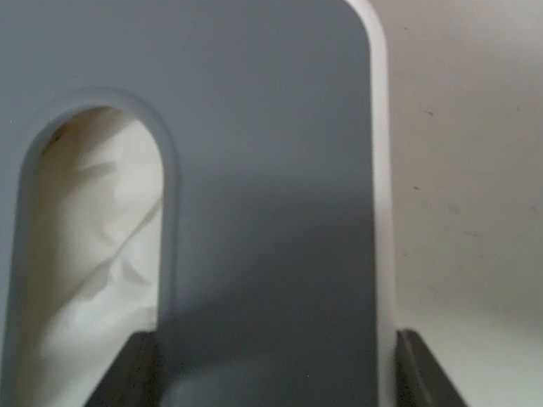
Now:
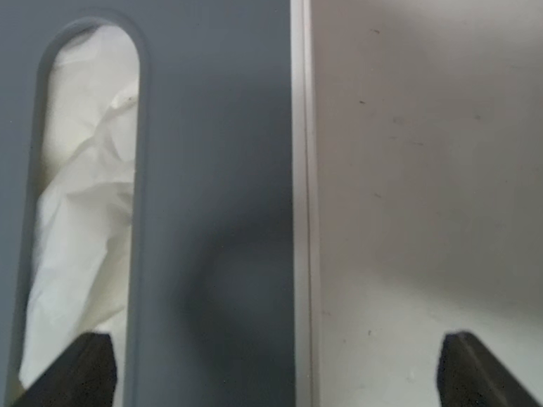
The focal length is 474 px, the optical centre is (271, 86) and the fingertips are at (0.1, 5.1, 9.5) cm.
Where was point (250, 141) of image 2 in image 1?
[319, 267]
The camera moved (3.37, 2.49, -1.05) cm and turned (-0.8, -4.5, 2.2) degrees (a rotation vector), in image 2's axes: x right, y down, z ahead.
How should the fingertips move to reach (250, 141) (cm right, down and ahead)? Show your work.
Match in image 1: (319, 267)
Lens distortion: small
Corrected for the turn = (319, 267) rotated by (0.8, 4.5, -2.2) degrees = (364, 259)
Disparity in y = 259 - 141 = 118 px
Pixels from centre = 259 - 86 = 173 px
Depth = (focal length · move down - pixels from centre · move ahead) / disparity = (474 · 2.49 - 173 · (-1.05)) / 118 = (1180.26 - (-181.65)) / 118 = 1361.91 / 118 = 11.5 cm
Right of the camera = (x - centre x) · depth / focal length = (250 - 271) · 11.5 / 474 = -0.5 cm
Down from the camera = (y - centre y) · depth / focal length = (141 - 86) · 11.5 / 474 = 1.3 cm
From the fingertips = (right, down, depth) - fingertips = (-0.5, 1.3, 11.5) - (0.1, 5.1, 9.5) = (-0.6, -3.8, 2.0) cm
Would closing now pinch that exact spot? no
